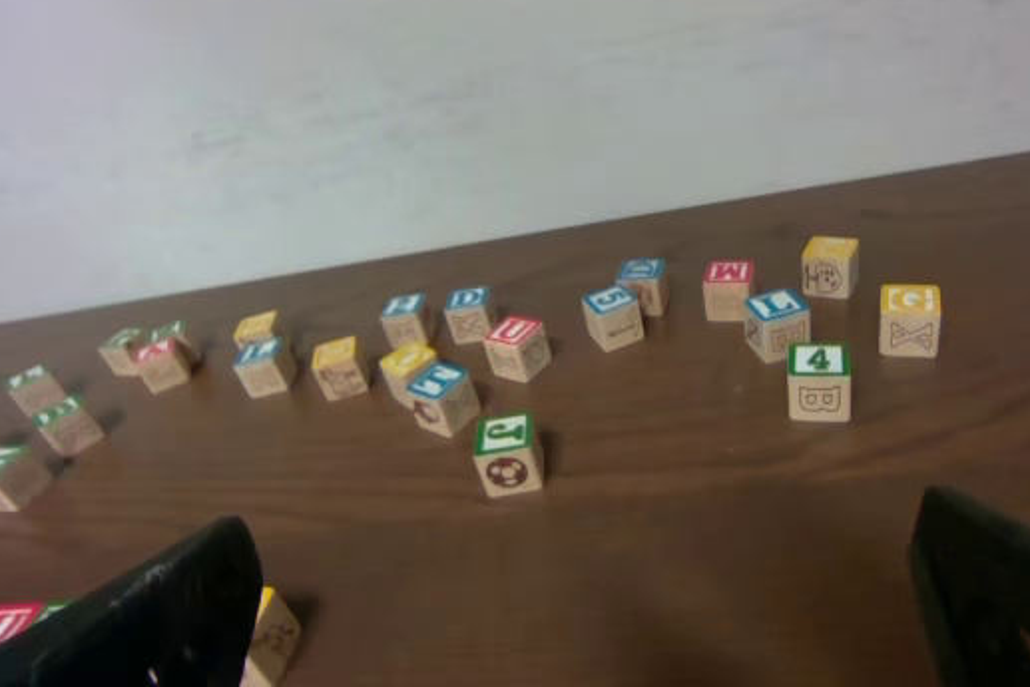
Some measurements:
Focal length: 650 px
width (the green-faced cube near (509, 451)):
34 millimeters
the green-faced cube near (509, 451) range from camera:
326 millimeters
